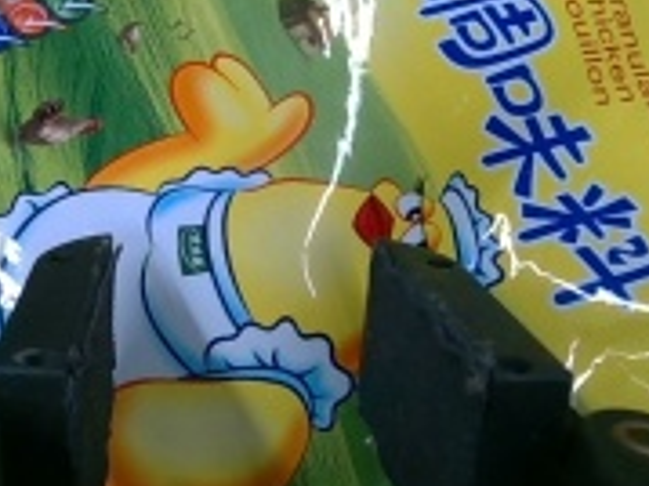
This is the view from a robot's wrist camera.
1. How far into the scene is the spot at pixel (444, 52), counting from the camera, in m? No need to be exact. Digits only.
0.13
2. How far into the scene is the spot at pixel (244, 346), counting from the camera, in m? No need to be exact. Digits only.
0.11
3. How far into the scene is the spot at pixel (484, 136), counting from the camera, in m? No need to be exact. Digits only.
0.12
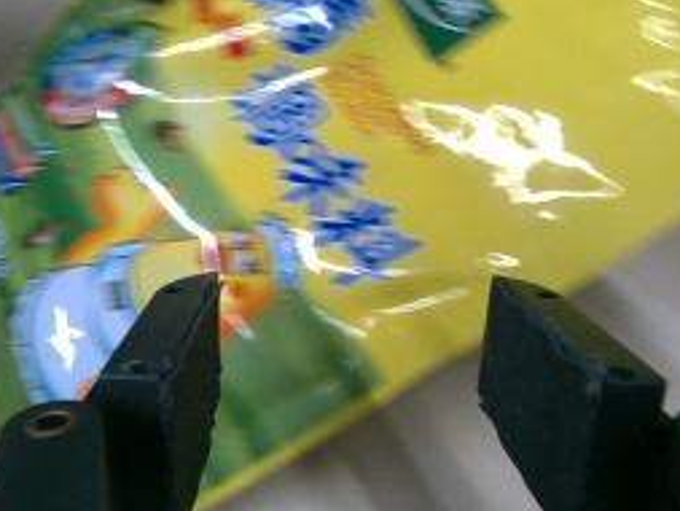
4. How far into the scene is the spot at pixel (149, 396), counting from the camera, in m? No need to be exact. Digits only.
0.07
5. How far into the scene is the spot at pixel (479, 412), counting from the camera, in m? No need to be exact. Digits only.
0.15
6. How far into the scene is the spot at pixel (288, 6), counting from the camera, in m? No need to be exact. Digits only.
0.14
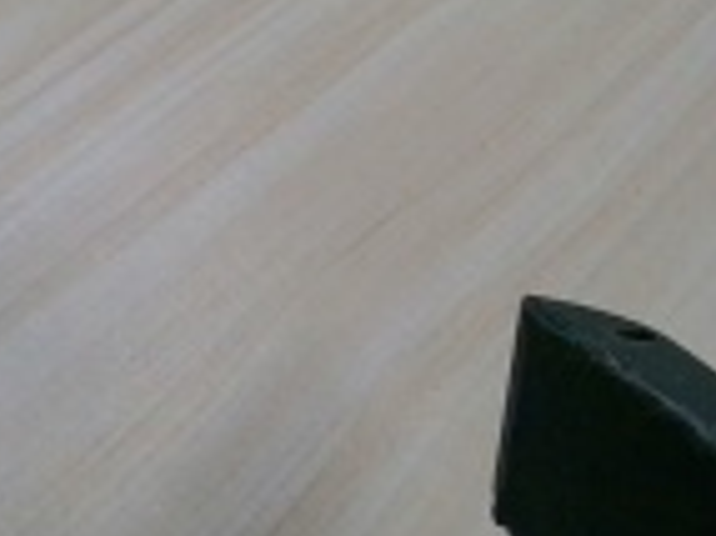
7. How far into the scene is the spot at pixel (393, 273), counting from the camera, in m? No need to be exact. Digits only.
0.18
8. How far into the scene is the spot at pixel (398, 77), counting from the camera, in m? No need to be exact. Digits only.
0.21
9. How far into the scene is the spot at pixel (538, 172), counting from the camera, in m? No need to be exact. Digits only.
0.21
